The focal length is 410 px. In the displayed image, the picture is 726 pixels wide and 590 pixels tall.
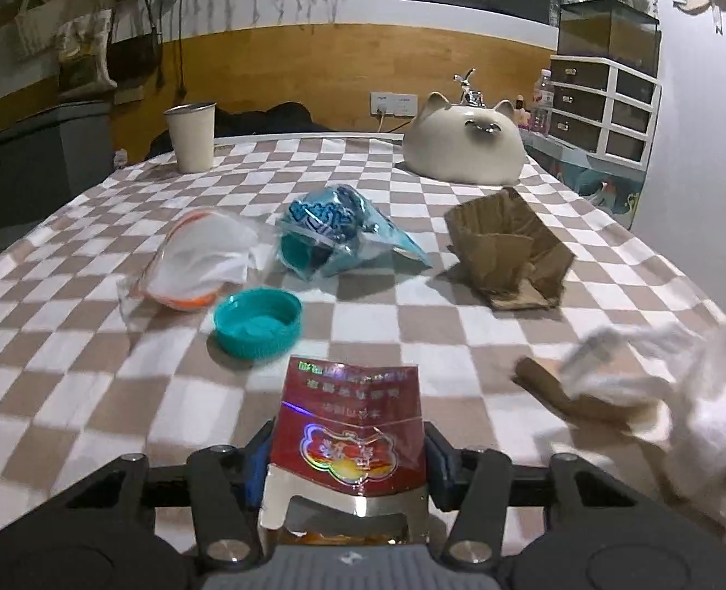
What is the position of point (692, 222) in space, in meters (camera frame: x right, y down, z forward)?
(0.882, -0.220, 0.829)

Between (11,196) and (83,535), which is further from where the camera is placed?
(11,196)

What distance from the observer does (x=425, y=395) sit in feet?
0.630

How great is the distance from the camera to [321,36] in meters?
1.283

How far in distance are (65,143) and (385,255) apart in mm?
1327

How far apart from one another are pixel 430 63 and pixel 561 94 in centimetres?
51.1

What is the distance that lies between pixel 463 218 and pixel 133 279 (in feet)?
0.832

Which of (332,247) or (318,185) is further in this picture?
(318,185)

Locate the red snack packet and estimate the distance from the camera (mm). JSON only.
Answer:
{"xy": [350, 429], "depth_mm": 124}

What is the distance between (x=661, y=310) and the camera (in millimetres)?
272

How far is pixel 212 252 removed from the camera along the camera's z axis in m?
0.258

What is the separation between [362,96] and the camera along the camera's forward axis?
1.399 metres

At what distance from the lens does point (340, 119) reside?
1.438 meters

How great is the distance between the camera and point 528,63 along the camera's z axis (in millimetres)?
1338

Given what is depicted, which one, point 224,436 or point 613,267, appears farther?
point 613,267

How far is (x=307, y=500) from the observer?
0.347 ft

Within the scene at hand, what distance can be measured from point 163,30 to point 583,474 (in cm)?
173.6

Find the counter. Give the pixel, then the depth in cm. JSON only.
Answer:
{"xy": [75, 351], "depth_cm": 20.8}

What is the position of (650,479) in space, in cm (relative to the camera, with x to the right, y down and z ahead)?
(13.5, 8.1, 14.2)
